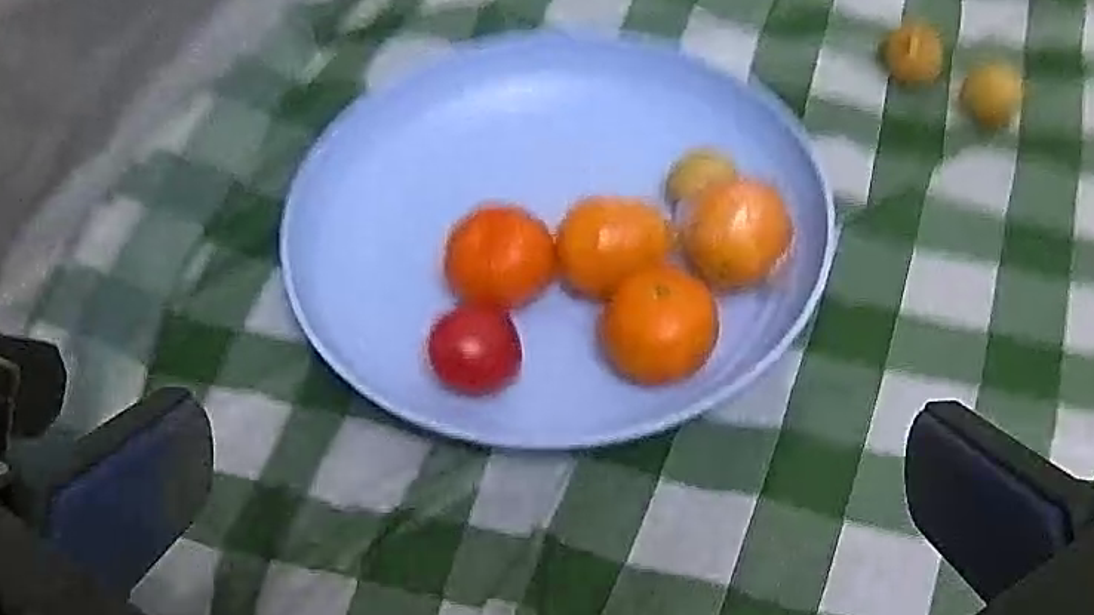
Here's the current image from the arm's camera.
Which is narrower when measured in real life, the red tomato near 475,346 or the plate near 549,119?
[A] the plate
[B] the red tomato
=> [B]
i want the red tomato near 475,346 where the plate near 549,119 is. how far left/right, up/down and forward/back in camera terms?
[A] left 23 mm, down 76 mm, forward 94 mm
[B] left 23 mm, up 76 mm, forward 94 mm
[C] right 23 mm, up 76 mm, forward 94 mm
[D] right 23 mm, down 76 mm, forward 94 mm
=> [C]
